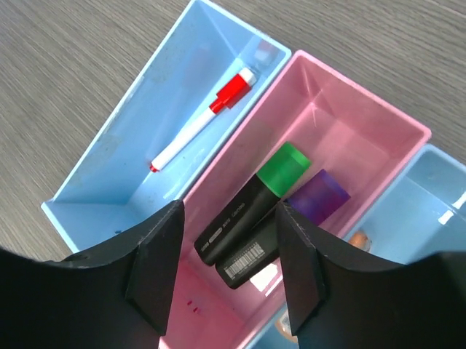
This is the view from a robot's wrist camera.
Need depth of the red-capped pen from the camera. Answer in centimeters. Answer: 22.5 centimeters
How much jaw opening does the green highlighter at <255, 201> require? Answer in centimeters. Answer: 2.5 centimeters
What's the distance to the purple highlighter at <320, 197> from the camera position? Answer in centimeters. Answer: 18.8 centimeters
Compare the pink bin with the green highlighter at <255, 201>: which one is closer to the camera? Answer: the pink bin
